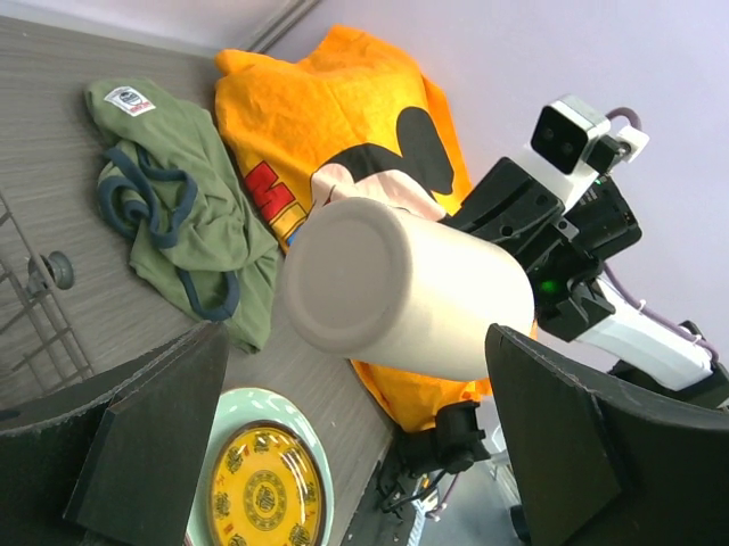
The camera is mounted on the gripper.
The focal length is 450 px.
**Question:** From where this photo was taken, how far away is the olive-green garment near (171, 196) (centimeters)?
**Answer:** 50.2 centimeters.

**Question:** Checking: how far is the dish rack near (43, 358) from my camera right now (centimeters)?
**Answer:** 35.9 centimeters.

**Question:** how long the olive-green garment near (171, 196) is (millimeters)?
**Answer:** 352 millimeters.

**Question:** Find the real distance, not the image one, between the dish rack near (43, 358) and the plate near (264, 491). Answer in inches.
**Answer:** 9.2 inches.

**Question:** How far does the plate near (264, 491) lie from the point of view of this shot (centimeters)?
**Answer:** 44.4 centimeters.

